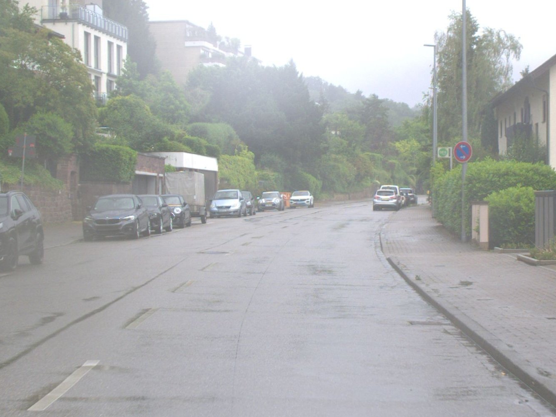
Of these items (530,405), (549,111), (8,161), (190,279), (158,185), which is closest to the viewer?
(530,405)

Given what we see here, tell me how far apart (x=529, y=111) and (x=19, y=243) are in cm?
5397

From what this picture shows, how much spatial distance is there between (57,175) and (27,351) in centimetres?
4363

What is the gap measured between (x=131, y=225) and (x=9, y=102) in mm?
12217

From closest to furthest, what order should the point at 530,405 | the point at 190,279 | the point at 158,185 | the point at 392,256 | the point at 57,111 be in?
the point at 530,405
the point at 190,279
the point at 392,256
the point at 57,111
the point at 158,185

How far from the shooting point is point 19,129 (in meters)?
53.8

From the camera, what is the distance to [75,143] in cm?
5633

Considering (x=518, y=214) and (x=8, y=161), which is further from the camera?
(x=8, y=161)

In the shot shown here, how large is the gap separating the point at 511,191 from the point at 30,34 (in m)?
30.6

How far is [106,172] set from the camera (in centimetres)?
6600

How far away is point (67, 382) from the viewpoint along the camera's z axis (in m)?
12.0

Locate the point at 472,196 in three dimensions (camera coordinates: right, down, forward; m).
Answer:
(5.57, -0.35, 41.05)

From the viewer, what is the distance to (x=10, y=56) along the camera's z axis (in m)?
61.8

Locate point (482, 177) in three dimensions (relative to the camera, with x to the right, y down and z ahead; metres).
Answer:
(5.72, -0.85, 40.13)

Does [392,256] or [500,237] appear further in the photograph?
[500,237]

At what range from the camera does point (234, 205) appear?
7949 centimetres

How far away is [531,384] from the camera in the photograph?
12248 mm

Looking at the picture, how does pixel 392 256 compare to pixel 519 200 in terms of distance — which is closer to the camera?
pixel 392 256

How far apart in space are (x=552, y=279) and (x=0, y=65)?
46338 mm

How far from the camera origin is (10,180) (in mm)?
50034

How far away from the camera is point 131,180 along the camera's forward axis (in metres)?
66.8

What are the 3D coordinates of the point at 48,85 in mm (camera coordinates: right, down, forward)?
(-10061, -5372, 62943)

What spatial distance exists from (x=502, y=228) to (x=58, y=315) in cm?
2099
